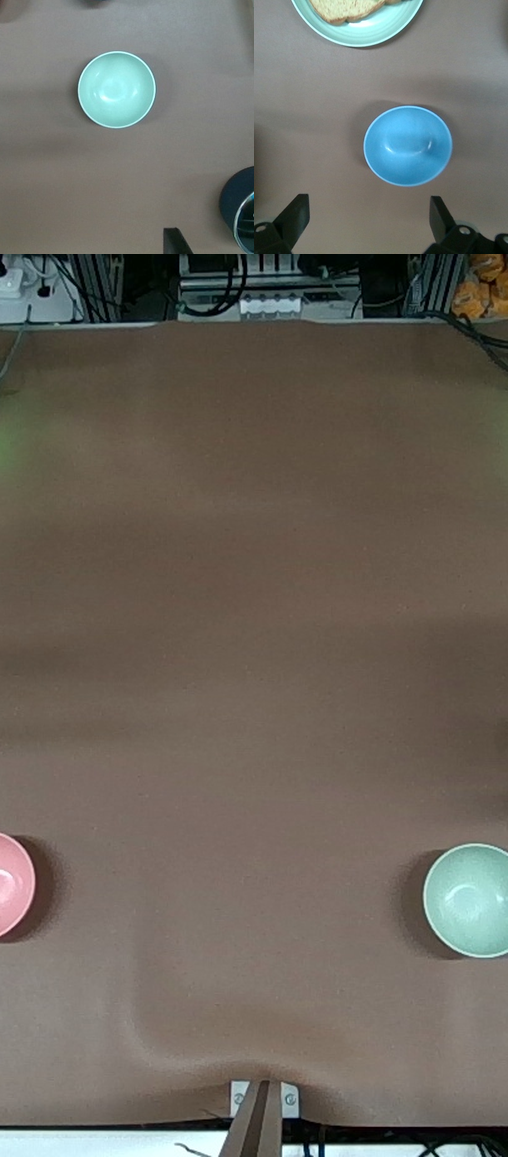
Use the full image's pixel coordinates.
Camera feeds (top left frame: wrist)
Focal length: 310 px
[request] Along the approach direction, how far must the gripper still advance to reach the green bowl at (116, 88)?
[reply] 42.0 cm
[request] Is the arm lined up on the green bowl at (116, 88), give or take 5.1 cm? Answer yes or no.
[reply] no
